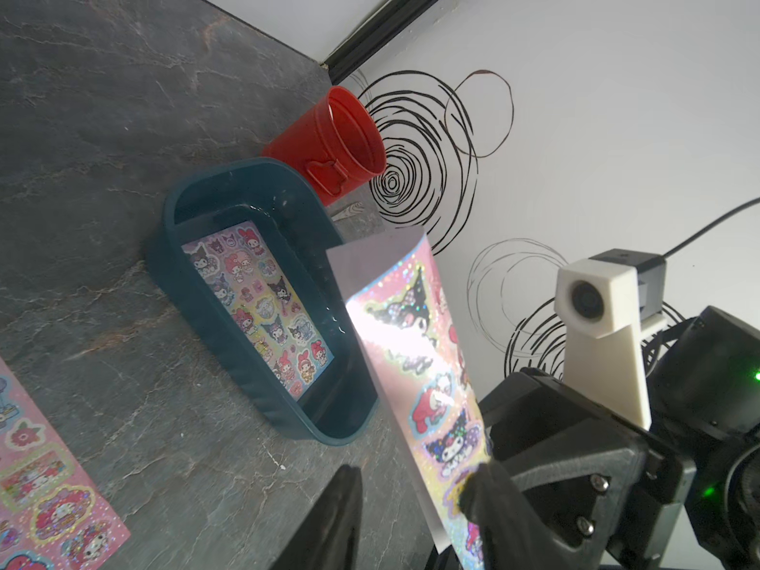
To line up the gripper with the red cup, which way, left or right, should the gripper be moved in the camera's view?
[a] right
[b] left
[b]
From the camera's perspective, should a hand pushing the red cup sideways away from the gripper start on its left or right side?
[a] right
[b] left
[a]
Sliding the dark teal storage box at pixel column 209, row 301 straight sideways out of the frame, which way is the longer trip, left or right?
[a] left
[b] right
[b]
